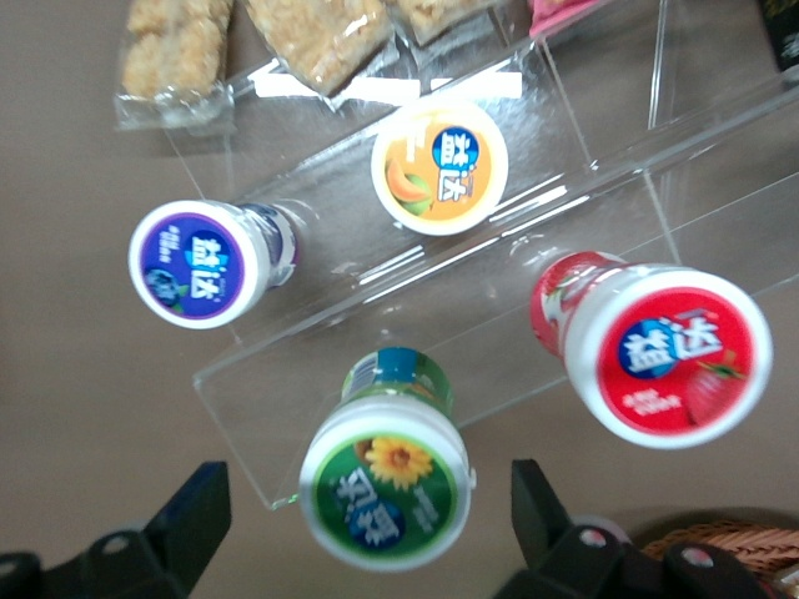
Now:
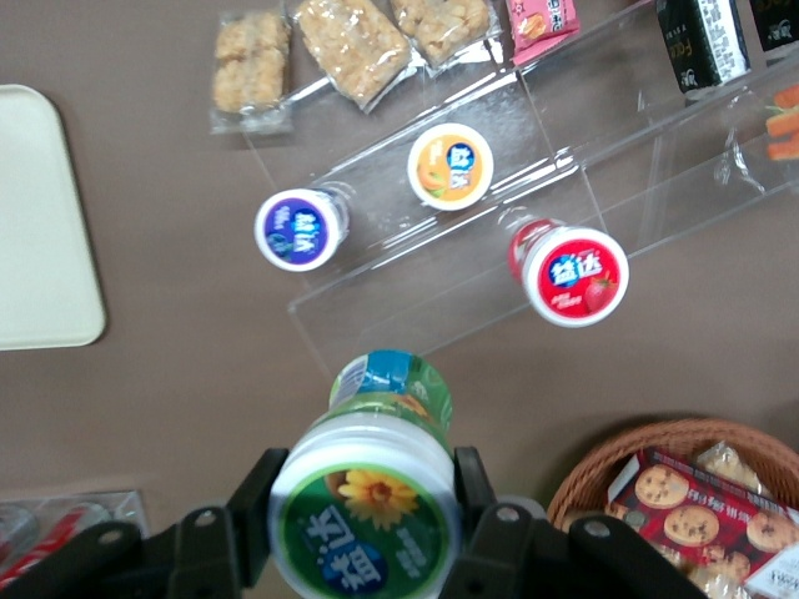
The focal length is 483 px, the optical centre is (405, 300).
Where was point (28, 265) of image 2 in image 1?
out of view
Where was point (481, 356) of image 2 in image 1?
[483, 431]
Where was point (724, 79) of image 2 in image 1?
out of view
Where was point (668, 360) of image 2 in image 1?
[733, 438]
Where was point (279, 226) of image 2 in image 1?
[164, 258]
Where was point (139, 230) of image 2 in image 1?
[34, 259]
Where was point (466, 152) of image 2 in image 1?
[464, 142]
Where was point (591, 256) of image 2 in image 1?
[699, 322]
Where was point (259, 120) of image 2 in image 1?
[182, 113]
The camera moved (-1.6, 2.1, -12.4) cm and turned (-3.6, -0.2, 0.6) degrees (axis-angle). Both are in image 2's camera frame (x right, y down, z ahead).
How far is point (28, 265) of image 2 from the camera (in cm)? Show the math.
In image 1: out of view, so can't triangulate
Depth ≈ 51.1 cm
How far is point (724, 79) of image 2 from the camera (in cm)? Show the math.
In image 1: out of view, so can't triangulate
Depth ≈ 31.8 cm
